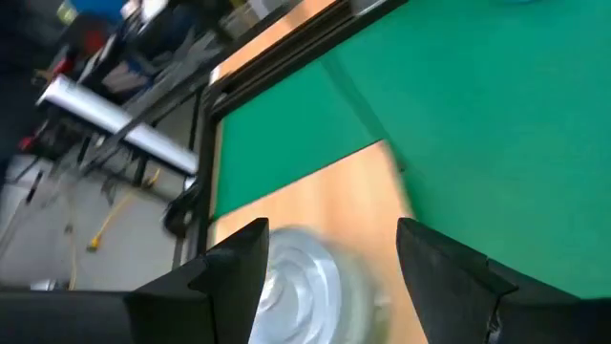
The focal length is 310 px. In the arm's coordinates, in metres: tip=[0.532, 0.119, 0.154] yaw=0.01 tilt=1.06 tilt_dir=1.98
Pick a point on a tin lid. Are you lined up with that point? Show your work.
Tin lid: pixel (297, 281)
Spot straight below the gripper: (450, 301)
Offset right in the image ≈ -0.054 m
Offset up in the image ≈ 0.000 m
Image right, in the arm's axes = (cos(yaw), sin(yaw)) = (cos(0.01), sin(0.01)) = (1.000, 0.010)
Image up, in the arm's axes = (-sin(yaw), cos(yaw)) = (-0.010, 1.000)
Move = offset right · image right + offset up · image up = -0.054 · (1.000, 0.010) + 0.000 · (-0.010, 1.000) = (-0.054, -0.001) m
Goal = tip + move = (0.532, 0.119) + (-0.054, -0.001) = (0.478, 0.118) m
Distance to move = √((-0.054)² + (-0.001)²) = 0.054 m
Lined up (within 0.02 m)? 0.054 ≥ 0.02, so no
